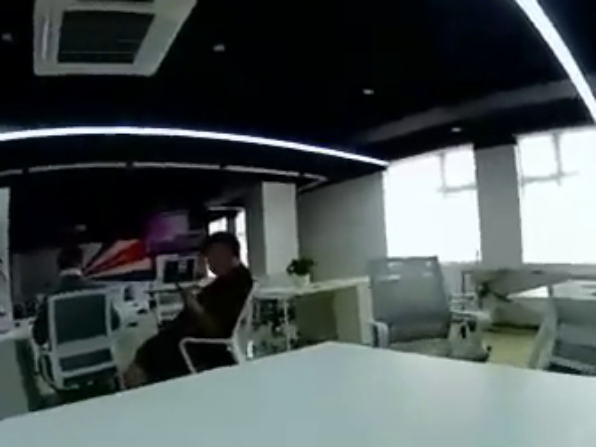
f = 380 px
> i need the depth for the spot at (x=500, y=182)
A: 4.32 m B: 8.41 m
A
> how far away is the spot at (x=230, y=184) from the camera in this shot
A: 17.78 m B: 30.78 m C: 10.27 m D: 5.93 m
D
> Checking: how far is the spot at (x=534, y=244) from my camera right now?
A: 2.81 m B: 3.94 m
B
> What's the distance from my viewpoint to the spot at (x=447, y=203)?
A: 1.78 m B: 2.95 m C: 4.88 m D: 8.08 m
C
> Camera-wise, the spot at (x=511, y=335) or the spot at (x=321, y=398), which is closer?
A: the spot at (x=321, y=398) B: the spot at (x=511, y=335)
A
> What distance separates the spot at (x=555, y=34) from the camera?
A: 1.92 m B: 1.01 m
A
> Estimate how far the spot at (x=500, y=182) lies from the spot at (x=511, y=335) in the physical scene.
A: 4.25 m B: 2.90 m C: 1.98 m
C
